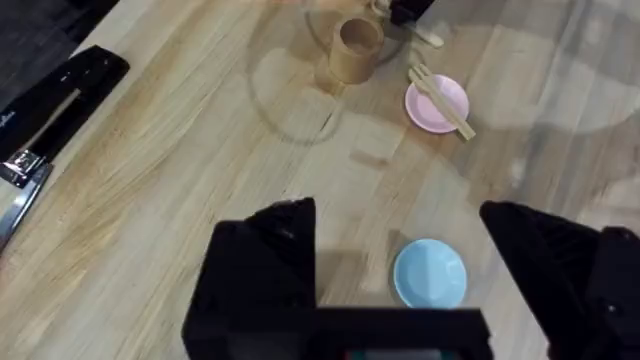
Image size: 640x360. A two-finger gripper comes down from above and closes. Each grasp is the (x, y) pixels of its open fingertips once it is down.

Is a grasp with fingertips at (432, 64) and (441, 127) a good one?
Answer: No

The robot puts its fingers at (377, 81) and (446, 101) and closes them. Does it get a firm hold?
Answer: No

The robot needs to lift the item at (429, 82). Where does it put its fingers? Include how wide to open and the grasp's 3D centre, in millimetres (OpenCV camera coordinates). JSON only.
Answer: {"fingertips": [[399, 96], [470, 107]], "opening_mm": 89, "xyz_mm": [147, -102, 455]}

